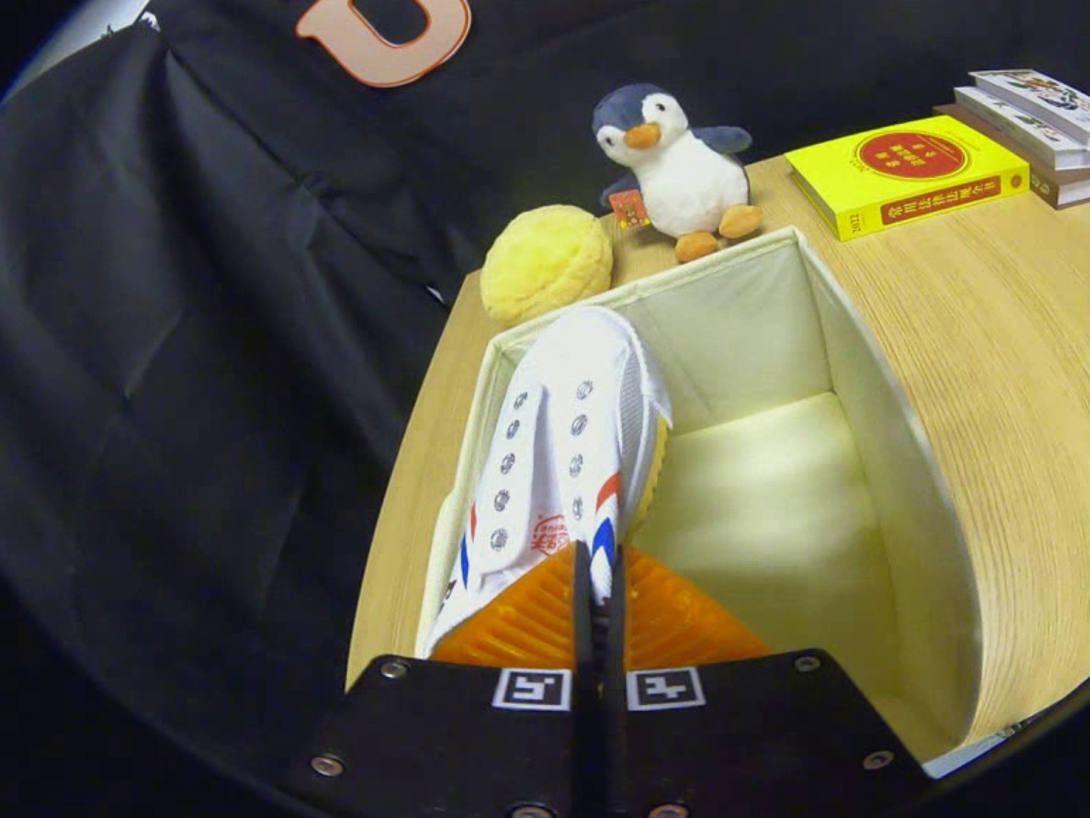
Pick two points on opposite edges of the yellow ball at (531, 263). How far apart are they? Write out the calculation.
Actual size: about 15.6 cm
Edge pixels: (479, 283), (606, 236)
Size in pixels = sqrt((606 - 479)^2 + (283 - 236)^2) = 135 px
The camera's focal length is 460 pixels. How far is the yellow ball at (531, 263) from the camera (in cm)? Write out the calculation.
Distance = focal length * actual size / size in pixels = 460 * 15.6 / 135 = 53.2 cm
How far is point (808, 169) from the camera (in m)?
0.474
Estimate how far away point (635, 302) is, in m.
0.253
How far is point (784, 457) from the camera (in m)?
0.307
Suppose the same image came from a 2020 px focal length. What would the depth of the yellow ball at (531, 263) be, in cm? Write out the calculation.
Distance = focal length * actual size / size in pixels = 2020 * 15.6 / 135 = 233.4 cm
